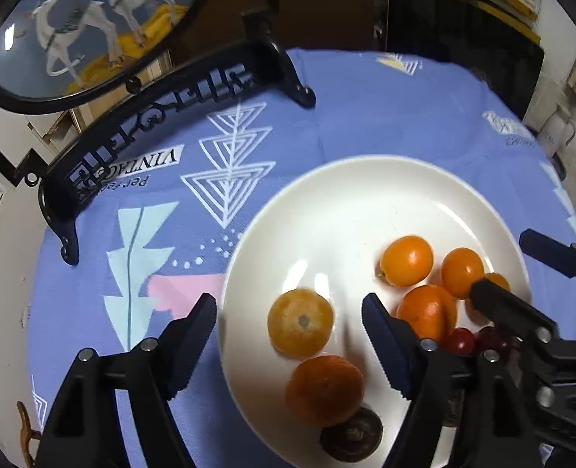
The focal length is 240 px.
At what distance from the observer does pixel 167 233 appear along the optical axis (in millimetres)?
212

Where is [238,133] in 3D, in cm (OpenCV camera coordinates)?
(-6.0, -12.3, 26.9)

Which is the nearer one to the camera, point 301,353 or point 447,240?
point 301,353

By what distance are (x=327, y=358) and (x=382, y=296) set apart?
0.225ft

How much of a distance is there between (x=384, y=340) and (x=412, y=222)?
0.430ft

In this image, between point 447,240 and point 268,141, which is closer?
point 447,240

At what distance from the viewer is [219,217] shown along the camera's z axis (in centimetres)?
21.5

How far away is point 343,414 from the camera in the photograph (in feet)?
0.335

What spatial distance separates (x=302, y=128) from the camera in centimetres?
26.2

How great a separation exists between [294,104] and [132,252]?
10.58 inches

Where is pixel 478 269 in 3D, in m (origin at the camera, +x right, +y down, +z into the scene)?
(0.138, 0.025, 0.130)

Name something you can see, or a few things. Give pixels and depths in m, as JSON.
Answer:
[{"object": "black ornamental stand", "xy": [264, 57], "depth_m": 0.254}, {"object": "pale orange", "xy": [300, 322], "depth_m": 0.131}, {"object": "dark brown fruit", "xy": [352, 435], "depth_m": 0.103}, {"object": "white plate", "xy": [330, 198], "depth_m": 0.189}]

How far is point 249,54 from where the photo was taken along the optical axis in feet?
0.797

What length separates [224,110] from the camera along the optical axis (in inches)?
11.67

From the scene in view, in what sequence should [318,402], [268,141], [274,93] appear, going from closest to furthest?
[318,402] → [268,141] → [274,93]

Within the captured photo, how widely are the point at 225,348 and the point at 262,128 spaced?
0.241m

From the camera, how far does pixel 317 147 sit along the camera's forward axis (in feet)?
0.802

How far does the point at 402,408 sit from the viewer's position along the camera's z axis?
12.4 cm
